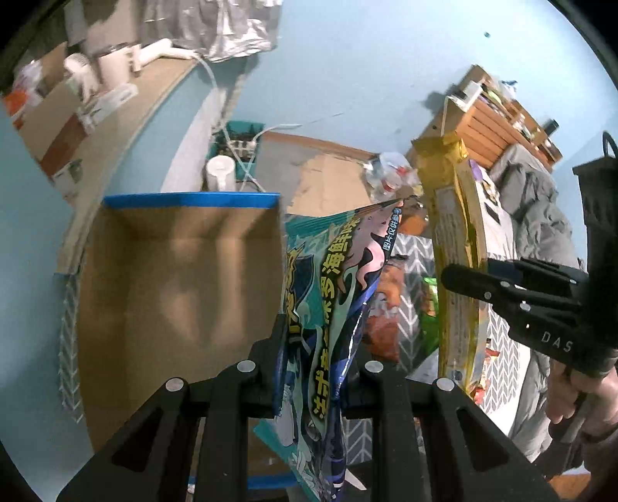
Which one's further back, the spot at pixel x=119, y=187 or the spot at pixel x=291, y=294?
A: the spot at pixel x=119, y=187 B: the spot at pixel x=291, y=294
Answer:
A
Between the spot at pixel x=381, y=250 and the spot at pixel x=119, y=187, how far is it?
A: 53.4 centimeters B: 11.7 centimeters C: 25.0 centimeters
Answer:
A
Relative to the camera, is the spot at pixel x=391, y=187 farther off than the spot at pixel x=381, y=250?
A: Yes B: No
Answer:
A
For the spot at pixel x=477, y=136 and the spot at pixel x=151, y=302, which is farther from the camera?
A: the spot at pixel x=477, y=136 B: the spot at pixel x=151, y=302
Answer:
A
How far is it from the spot at pixel x=391, y=187 over to the spot at pixel x=477, y=136?
A: 28.7 centimeters B: 62.2 centimeters C: 134.9 centimeters
Answer:
B
Tell me how far into the scene the spot at pixel x=272, y=301 sits, measured from the camera.
A: 22.1 centimeters B: 31.1 centimeters
Answer:
B
Checking: how far is the spot at pixel x=291, y=294 from the spot at pixel x=272, y=301?
A: 35.6 centimeters B: 21.1 centimeters
Answer:
B
